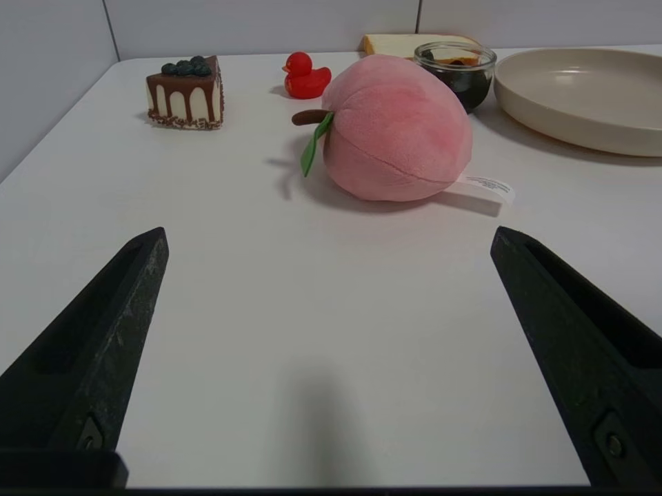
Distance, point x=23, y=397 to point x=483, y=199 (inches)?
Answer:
roughly 12.3 inches
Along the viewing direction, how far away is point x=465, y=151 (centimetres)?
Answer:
roughly 30.5 centimetres
